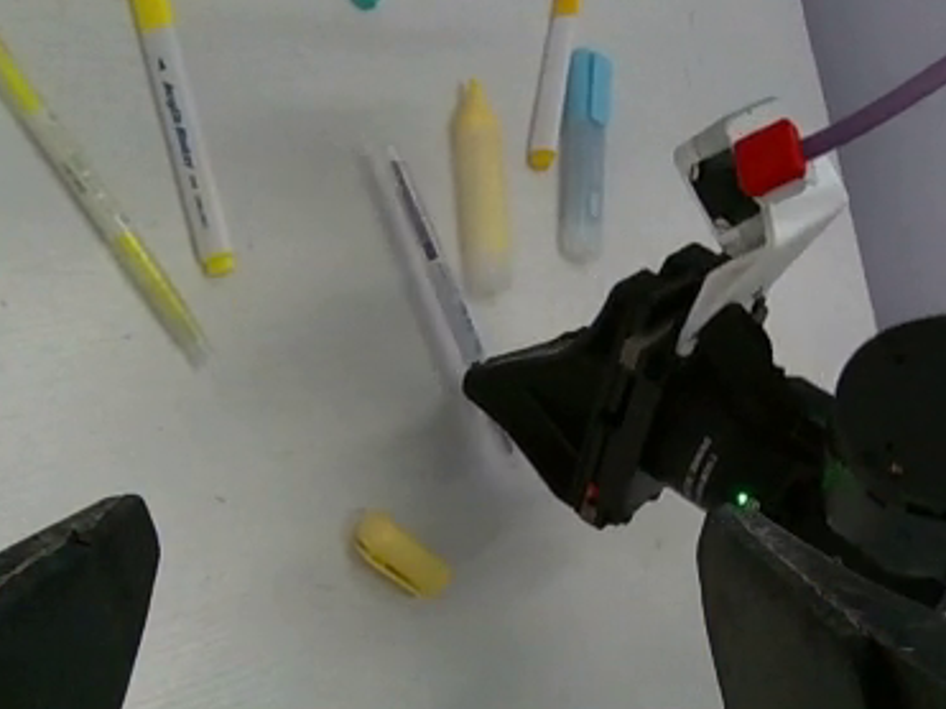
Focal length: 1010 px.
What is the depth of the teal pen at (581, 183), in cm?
55.7
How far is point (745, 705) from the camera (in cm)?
12.7
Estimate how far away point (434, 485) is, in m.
0.441
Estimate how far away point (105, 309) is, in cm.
34.8
